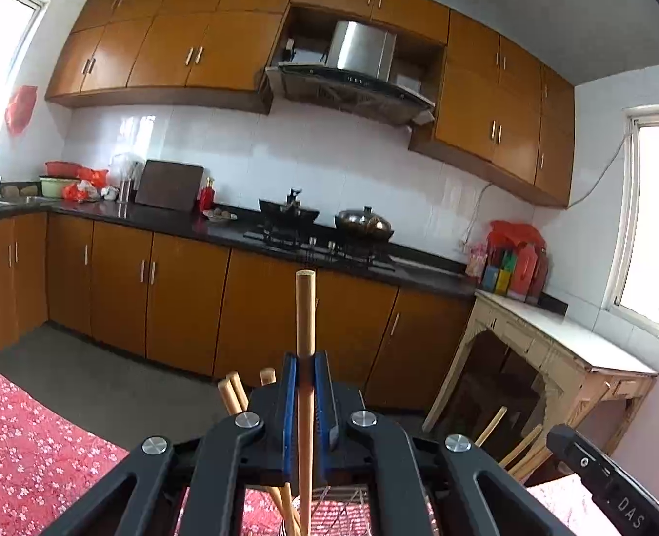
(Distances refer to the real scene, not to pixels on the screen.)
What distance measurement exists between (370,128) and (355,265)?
95.0cm

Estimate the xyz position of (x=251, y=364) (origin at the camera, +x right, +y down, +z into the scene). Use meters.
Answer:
(-0.368, 0.457, 1.345)

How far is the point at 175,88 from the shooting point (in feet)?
4.095

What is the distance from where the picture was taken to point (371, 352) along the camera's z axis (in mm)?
1381

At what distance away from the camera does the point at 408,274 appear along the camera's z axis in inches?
56.77

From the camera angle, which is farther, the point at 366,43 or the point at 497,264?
the point at 497,264

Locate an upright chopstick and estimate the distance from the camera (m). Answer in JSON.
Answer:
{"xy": [305, 358], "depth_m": 0.114}

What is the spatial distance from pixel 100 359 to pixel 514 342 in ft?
6.295

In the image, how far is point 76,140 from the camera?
1.510 meters

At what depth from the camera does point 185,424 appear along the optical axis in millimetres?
1029

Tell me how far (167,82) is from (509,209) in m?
2.328

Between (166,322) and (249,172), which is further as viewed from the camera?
(249,172)

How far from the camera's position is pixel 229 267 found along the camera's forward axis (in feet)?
4.066

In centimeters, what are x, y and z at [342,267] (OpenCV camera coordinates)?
(5.6, -0.3, 128.0)

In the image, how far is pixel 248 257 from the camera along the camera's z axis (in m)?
1.240

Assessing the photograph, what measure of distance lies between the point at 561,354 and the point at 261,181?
1.706m

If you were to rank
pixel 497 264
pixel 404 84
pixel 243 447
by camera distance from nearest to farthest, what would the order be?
pixel 243 447, pixel 404 84, pixel 497 264

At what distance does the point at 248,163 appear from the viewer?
5.555 ft
